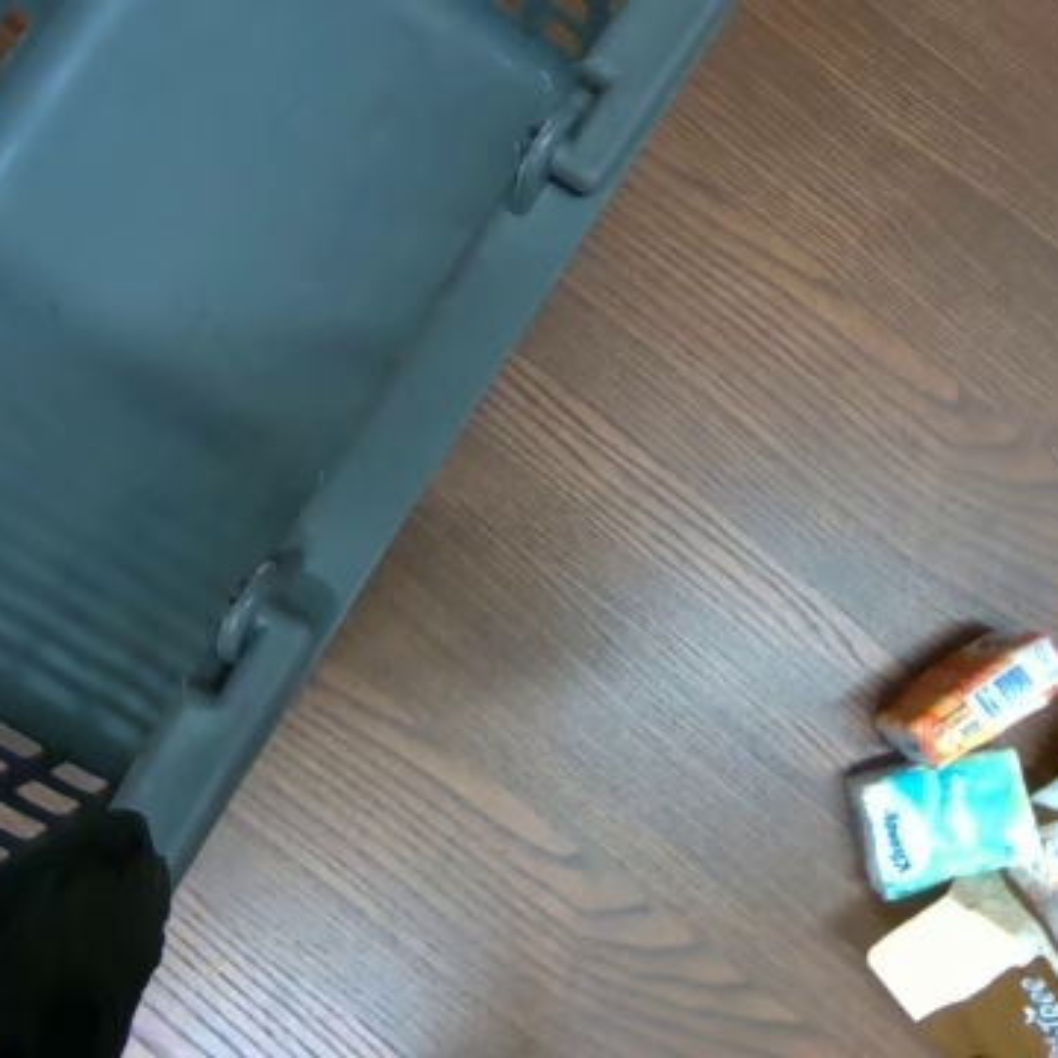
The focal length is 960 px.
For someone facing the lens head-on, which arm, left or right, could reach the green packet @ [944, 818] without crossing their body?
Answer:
Left
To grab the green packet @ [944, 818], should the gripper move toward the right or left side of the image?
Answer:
Right
